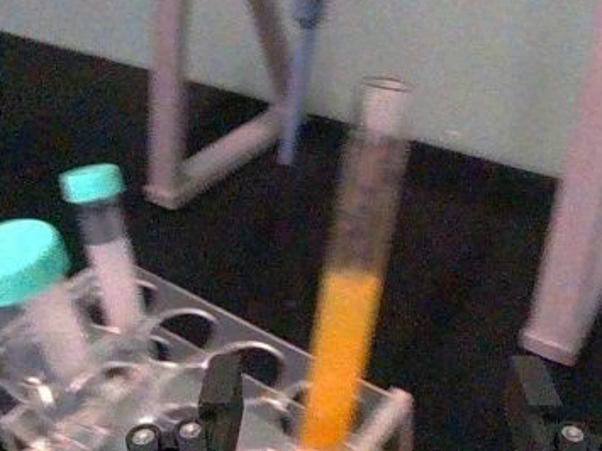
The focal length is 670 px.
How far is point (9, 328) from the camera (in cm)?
23.5
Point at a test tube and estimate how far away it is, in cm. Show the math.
Pixel: (90, 189)
Opposite edges: (86, 166), (138, 322)
Size in pixels = √((138 - 86)² + (322 - 166)²) = 164 px
Physical size ≈ 7.0 cm
Distance from the camera = focal length × physical size / size in pixels = 670 × 7.0 / 164 = 28.6 cm
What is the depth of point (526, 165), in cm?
51.2
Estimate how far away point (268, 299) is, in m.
0.391
